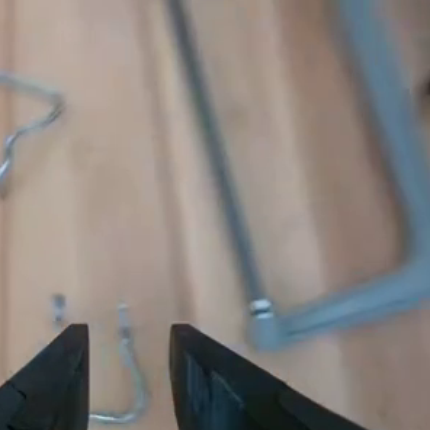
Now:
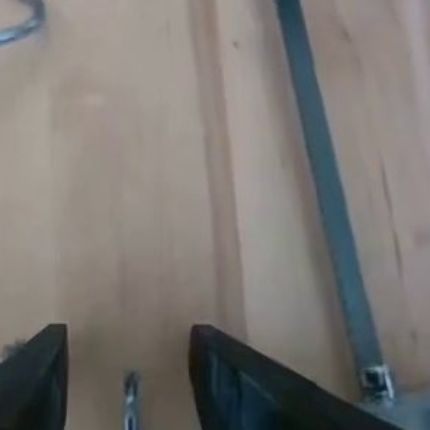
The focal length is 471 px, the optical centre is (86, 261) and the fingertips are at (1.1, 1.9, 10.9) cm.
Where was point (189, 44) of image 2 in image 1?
[149, 121]
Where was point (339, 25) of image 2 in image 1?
[232, 100]
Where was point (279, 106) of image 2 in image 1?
[203, 154]
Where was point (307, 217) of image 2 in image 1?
[222, 220]
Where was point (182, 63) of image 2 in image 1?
[145, 132]
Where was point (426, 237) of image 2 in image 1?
[289, 225]
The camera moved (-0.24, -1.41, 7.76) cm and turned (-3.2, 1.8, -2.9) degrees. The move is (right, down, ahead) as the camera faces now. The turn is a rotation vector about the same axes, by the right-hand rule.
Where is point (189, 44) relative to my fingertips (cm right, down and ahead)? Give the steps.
In image 1: (149, 121)
Lens distortion: small
With the camera's turn undone = (149, 121) rotated by (3.2, -1.8, 2.9) degrees = (143, 96)
Parallax in y = 96 - 44 = 52 px
Pixels from centre = 96 - 261 = -165 px
Depth = (focal length * move down - pixels from centre * move ahead) / parallax = (471 * (-1.41) - (-165) * 7.76) / 52 = (-664.11 - (-1280.4)) / 52 = 616.29 / 52 = 11.9 cm
Right of the camera = (x - centre x) * depth / focal length = (189 - 86) * 11.9 / 471 = 2.6 cm
Down from the camera = (y - centre y) * depth / focal length = (44 - 261) * 11.9 / 471 = -5.5 cm
Offset = (right, down, depth) - fingertips = (2.6, -5.5, 11.9) - (1.1, 1.9, 10.9) = (1.5, -7.4, 1.0) cm
Between the fingers? no
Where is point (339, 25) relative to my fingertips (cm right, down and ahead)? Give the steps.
In image 1: (232, 100)
Lens distortion: small
With the camera's turn undone = (232, 100) rotated by (3.2, -1.8, 2.9) degrees = (227, 79)
Parallax in x = 227 - 339 = -112 px
Pixels from centre = 227 - 86 = 141 px
Depth = (focal length * move right - pixels from centre * move ahead) / parallax = (471 * (-0.24) - 141 * 7.76) / (-112) = (-113.04 - 1094.16) / (-112) = -1207.2 / (-112) = 10.8 cm
Right of the camera = (x - centre x) * depth / focal length = (339 - 86) * 10.8 / 471 = 5.8 cm
Down from the camera = (y - centre y) * depth / focal length = (25 - 261) * 10.8 / 471 = -5.4 cm
Offset = (right, down, depth) - fingertips = (5.8, -5.4, 10.8) - (1.1, 1.9, 10.9) = (4.7, -7.3, -0.1) cm
Between the fingers? no
